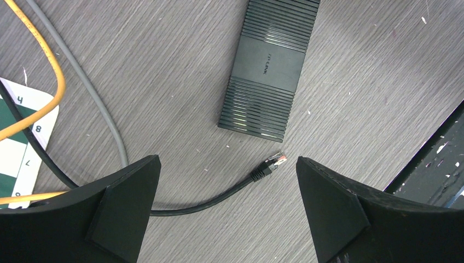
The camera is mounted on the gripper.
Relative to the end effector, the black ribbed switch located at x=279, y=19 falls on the right.
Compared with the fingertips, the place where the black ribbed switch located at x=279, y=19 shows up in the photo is higher.
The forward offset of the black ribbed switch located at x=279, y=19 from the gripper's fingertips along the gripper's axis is 14 cm.
